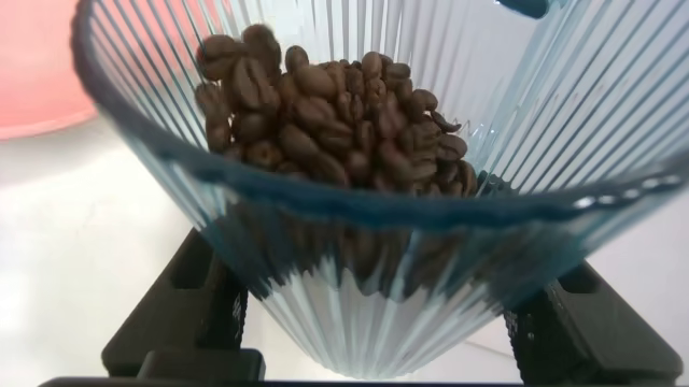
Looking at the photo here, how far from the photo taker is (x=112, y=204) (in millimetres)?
172

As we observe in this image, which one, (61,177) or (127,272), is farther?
(127,272)

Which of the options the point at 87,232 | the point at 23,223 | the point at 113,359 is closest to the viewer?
the point at 113,359

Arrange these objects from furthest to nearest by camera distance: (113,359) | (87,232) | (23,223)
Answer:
1. (87,232)
2. (23,223)
3. (113,359)

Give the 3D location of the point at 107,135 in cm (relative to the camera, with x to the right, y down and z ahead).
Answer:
(-11.3, -3.0, 16.6)

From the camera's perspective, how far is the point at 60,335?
0.531ft

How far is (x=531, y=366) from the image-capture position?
7.8cm

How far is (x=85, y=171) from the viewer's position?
0.16 metres

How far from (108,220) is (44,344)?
60 millimetres

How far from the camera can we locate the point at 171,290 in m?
0.07

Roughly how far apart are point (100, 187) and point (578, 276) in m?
0.19

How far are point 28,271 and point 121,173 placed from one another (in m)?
0.06

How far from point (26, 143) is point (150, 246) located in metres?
0.07

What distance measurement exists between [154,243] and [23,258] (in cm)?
5.7

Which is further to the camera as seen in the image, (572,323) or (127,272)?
(127,272)

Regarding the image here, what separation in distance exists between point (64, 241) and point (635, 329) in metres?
0.20

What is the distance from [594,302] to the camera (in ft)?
0.23

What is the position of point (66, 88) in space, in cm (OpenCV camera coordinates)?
(-8.7, -3.4, 10.9)

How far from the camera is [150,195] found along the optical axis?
18.8cm

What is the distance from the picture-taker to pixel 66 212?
0.513 ft

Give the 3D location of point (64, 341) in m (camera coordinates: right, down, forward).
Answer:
(-0.131, 0.068, 0.163)

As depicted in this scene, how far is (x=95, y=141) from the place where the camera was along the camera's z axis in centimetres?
16.2

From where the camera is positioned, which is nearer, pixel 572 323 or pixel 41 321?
pixel 572 323
